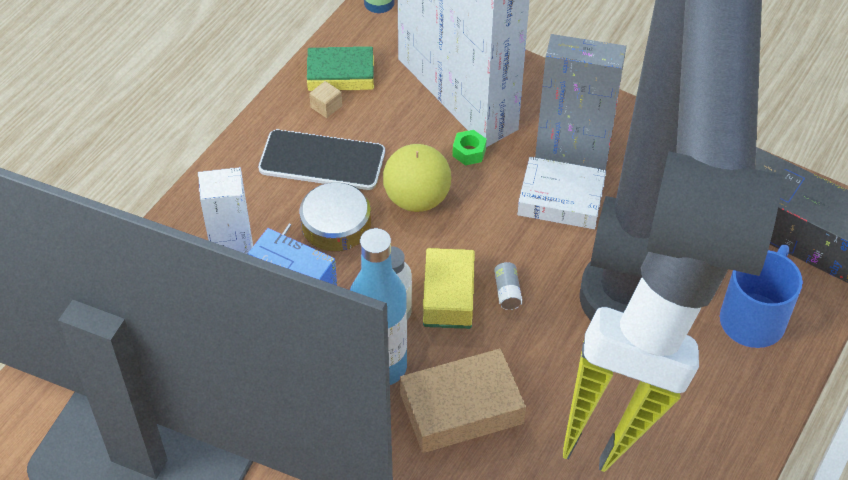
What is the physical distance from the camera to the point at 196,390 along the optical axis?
1.310 m

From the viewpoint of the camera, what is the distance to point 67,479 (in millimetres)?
1452

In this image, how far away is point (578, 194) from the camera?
1667 millimetres

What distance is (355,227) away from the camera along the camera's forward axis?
64.04 inches

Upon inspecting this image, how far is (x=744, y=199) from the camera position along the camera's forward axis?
3.340 ft

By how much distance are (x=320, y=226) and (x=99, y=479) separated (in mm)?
389

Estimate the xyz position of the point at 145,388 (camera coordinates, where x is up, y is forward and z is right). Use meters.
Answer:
(-0.146, 1.348, -0.274)

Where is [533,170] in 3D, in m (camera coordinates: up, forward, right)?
(0.086, 1.690, 0.135)

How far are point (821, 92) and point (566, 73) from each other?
1.296m

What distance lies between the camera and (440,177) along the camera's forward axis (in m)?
1.638

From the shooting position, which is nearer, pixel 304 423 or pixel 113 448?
pixel 304 423

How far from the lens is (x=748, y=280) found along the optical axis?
1587 millimetres

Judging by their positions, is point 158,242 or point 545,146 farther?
point 545,146

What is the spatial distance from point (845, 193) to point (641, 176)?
33.0 cm

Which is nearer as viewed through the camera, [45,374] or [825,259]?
[45,374]

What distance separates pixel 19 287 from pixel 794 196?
2.890 ft

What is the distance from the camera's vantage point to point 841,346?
1.568 m
